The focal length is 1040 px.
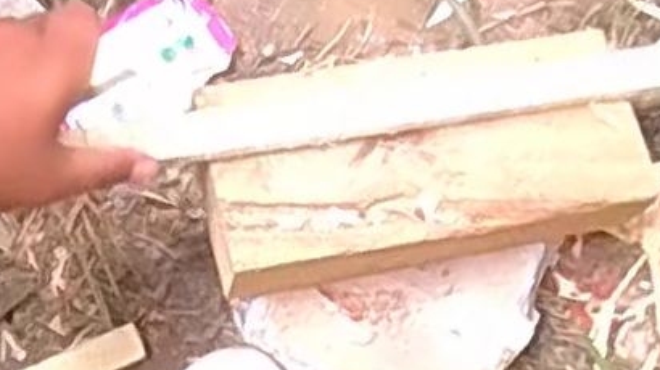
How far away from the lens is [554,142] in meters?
0.634

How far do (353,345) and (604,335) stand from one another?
8.23 inches

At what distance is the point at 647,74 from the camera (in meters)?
0.675

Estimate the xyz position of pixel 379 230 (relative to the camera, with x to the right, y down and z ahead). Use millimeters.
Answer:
(27, 26, 598)

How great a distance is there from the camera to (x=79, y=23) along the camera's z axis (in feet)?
1.651

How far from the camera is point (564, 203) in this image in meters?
0.628

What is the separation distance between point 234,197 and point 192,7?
0.784 feet

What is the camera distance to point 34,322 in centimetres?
69.0

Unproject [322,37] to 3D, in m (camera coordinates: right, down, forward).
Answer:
(-0.006, -0.110, 0.780)

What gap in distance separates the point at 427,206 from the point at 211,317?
0.602ft

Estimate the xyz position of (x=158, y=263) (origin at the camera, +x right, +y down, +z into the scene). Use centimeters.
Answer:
(-12.0, 5.5, 72.0)

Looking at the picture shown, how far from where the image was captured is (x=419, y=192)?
2.010 ft

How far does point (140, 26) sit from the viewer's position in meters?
0.773

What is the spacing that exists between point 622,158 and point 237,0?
0.309 metres

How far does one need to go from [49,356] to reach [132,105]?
190mm

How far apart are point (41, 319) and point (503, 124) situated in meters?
0.329

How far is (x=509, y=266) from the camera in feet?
2.213

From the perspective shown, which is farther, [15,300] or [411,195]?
[15,300]

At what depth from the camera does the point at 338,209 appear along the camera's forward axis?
0.601m
